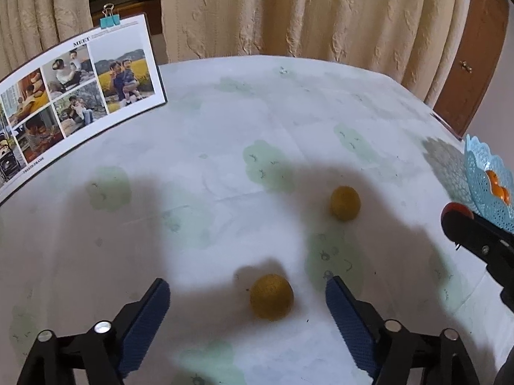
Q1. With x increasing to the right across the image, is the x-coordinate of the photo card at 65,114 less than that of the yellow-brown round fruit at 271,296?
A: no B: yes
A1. B

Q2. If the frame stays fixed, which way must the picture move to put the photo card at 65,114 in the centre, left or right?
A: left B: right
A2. B

